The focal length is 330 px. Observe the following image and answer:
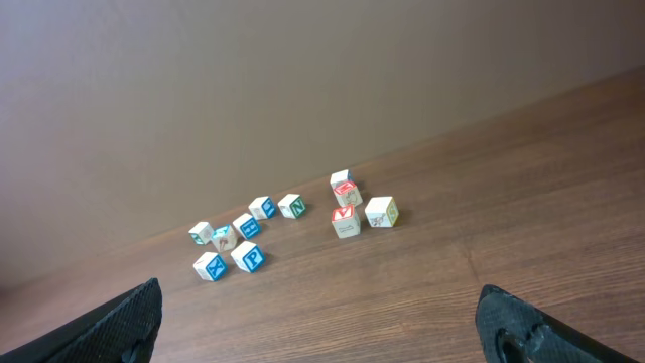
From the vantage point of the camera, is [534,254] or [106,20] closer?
[534,254]

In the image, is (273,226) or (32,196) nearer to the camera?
(273,226)

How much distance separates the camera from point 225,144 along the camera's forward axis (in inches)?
24.71

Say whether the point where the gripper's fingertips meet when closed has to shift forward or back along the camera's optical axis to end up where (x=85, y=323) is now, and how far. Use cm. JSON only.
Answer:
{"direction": "back", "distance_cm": 2.7}

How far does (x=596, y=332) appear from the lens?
0.743 feet

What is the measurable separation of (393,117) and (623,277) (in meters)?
0.396

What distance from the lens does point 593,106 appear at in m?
0.472

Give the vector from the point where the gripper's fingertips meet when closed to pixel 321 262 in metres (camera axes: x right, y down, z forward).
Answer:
(0.003, 0.069, 0.320)

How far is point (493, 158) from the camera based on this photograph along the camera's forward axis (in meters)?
0.459

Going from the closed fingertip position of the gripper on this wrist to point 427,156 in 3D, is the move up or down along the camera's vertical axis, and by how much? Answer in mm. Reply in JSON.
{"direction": "up", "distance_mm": 74}

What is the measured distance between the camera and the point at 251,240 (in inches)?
21.21

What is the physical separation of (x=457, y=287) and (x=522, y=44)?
0.427 m

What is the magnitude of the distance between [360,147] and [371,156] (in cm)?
2.8

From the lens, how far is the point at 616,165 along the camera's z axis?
0.353m

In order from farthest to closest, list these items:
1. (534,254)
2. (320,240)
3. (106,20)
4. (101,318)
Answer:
(106,20) → (320,240) → (534,254) → (101,318)

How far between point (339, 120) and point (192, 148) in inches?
11.36

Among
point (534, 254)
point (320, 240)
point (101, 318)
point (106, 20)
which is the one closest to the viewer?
point (101, 318)

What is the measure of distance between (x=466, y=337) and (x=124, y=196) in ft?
2.292

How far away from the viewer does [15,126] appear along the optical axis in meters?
0.636

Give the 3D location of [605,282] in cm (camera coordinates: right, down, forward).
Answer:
(22.2, 8.0, 25.2)

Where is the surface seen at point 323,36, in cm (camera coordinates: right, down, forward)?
(0.6, -23.2, 52.7)

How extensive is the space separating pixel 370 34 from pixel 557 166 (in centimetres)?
32.7

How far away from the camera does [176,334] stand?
16.06 inches

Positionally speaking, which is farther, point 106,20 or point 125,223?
point 125,223

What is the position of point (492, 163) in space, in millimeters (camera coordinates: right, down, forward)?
(239, -23, 451)

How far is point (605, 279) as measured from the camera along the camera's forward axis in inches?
10.01

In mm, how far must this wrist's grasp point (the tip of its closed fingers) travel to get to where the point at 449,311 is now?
236
